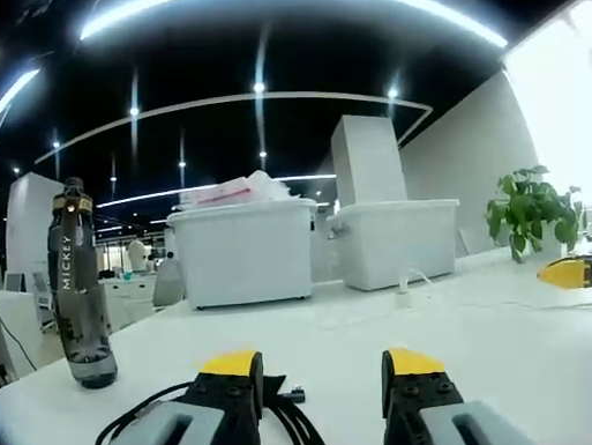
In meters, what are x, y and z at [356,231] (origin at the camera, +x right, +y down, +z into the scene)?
(0.165, 0.025, 0.657)

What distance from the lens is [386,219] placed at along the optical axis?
63.9 centimetres

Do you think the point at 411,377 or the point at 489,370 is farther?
the point at 489,370

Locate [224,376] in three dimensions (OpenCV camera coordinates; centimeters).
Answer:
(-3.0, 5.9, 7.9)

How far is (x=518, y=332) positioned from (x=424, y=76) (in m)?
3.222

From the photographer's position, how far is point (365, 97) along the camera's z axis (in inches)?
108.90

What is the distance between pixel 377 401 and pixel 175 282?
211.9cm

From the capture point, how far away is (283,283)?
0.659 m

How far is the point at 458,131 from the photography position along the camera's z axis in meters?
2.634

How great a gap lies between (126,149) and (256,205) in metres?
4.188

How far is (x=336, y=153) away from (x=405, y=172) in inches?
66.70

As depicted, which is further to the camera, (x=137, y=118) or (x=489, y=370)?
(x=137, y=118)

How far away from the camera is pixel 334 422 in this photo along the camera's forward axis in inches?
5.42

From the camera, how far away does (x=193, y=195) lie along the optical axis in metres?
0.748

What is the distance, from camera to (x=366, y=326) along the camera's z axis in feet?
1.184

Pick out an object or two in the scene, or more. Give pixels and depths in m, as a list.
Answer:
- white desktop (501, 357): 0.147 m

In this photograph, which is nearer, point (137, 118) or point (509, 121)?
point (509, 121)

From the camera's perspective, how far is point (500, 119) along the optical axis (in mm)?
1834
